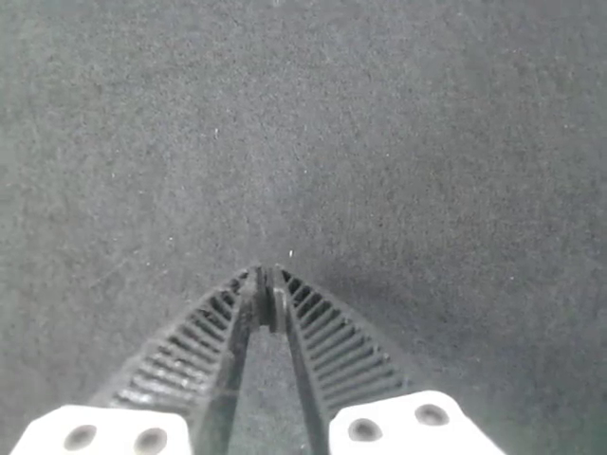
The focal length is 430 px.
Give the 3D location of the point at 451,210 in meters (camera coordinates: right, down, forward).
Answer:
(0.049, -0.003, 0.136)

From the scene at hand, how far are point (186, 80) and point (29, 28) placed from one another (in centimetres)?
6.2

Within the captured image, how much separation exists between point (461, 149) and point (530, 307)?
53mm

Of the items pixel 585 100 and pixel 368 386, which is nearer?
pixel 368 386

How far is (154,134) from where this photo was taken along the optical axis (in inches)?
5.84

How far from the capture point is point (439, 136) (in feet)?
0.451

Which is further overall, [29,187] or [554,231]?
[29,187]

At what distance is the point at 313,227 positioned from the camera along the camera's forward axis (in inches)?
5.54

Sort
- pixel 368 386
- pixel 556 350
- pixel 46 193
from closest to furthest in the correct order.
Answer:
pixel 368 386 → pixel 556 350 → pixel 46 193

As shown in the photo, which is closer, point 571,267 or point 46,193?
point 571,267

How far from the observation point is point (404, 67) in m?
0.139

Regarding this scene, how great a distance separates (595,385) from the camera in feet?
0.425

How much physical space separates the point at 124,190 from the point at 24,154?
1.56 inches

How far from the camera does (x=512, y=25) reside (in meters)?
0.136

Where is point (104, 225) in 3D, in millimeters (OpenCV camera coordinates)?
(-67, 2, 149)

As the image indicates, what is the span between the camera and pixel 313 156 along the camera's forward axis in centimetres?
14.2

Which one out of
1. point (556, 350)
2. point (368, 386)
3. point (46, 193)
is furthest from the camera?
point (46, 193)

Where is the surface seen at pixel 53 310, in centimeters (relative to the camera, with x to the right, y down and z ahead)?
(-8.5, 3.1, 15.0)

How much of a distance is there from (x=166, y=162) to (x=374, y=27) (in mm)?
82

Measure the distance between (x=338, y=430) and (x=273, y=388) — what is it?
0.072 meters

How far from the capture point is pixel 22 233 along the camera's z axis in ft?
0.500

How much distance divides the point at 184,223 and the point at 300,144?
0.155 ft

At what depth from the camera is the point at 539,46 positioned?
13.5 centimetres
